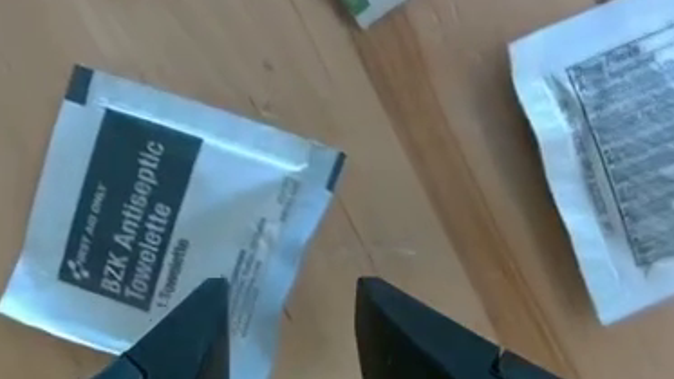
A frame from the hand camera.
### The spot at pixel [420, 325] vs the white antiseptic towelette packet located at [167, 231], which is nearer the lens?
spot at pixel [420, 325]

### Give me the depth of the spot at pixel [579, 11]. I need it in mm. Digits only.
118

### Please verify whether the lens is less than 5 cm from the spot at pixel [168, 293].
no

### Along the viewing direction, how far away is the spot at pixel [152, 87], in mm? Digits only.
111

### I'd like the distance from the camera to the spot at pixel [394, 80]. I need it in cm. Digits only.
11.6

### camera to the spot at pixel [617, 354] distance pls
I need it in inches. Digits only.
4.9

